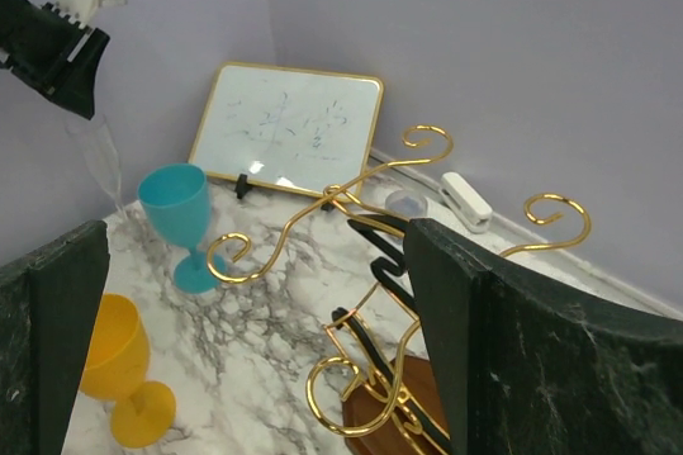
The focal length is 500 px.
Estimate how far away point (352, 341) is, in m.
0.602
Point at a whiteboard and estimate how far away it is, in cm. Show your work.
Pixel: (293, 128)
Edges: (274, 187), (296, 68)
Apparent size = √((296 − 274)² + (187 − 68)²) = 121 px
Real size ≈ 21.0 cm
Depth = focal length × real size ÷ apparent size = 500 × 21.0 ÷ 121 = 86.8 cm
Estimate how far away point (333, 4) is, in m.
0.800
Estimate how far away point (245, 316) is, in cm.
64.6
